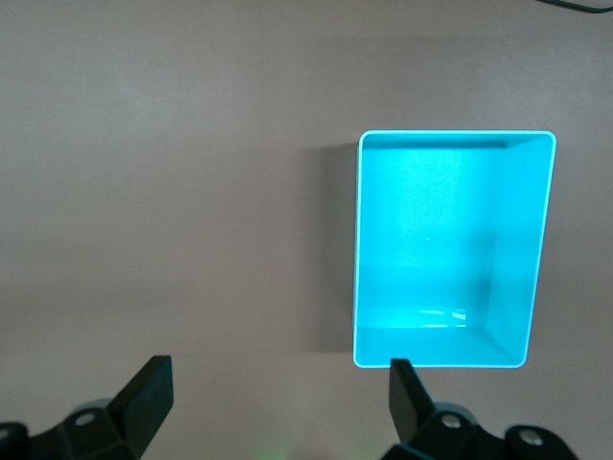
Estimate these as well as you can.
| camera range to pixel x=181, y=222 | 577 millimeters |
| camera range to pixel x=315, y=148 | 552 millimeters |
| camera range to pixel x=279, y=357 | 618 millimeters |
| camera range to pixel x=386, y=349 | 546 millimeters |
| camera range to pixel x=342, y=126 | 545 millimeters |
